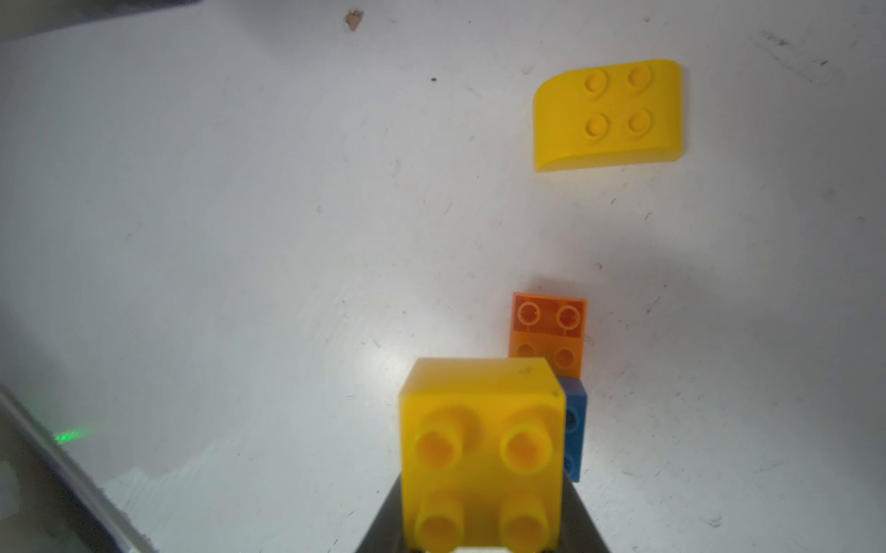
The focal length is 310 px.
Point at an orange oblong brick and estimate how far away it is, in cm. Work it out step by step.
Pixel: (546, 317)
Opposite edges: (510, 332), (584, 338)
Apparent size = √((584 − 510)² + (338 − 332)²) = 74 px
Real size ≈ 3.0 cm
Depth = focal length × real size ÷ apparent size = 310 × 3.0 ÷ 74 = 12.6 cm
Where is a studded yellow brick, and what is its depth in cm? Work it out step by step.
Pixel: (607, 116)
Opposite edges: (533, 121), (681, 108)
Apparent size = √((681 − 533)² + (121 − 108)²) = 149 px
Real size ≈ 5.7 cm
Depth = focal length × real size ÷ apparent size = 310 × 5.7 ÷ 149 = 11.9 cm
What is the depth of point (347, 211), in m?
0.166
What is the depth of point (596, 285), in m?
0.142
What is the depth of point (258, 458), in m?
0.183
